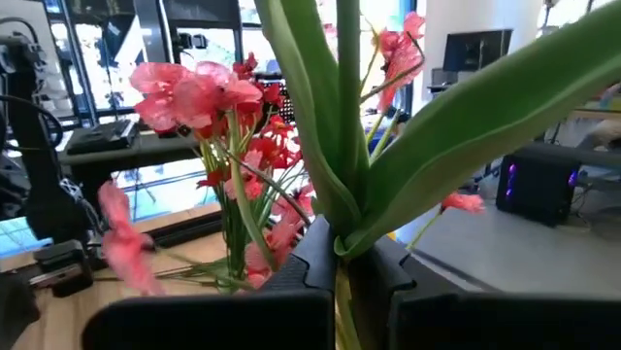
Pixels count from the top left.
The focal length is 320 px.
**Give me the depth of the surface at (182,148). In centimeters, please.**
It's roughly 103 centimeters from the lens.

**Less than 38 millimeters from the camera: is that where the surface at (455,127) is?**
no

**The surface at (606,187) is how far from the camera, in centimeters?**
It's roughly 255 centimeters from the lens.

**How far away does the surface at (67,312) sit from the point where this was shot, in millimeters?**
The depth is 502 millimeters.

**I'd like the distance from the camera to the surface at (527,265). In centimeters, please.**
The depth is 196 centimeters.

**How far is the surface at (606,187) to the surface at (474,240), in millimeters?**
1311 millimeters

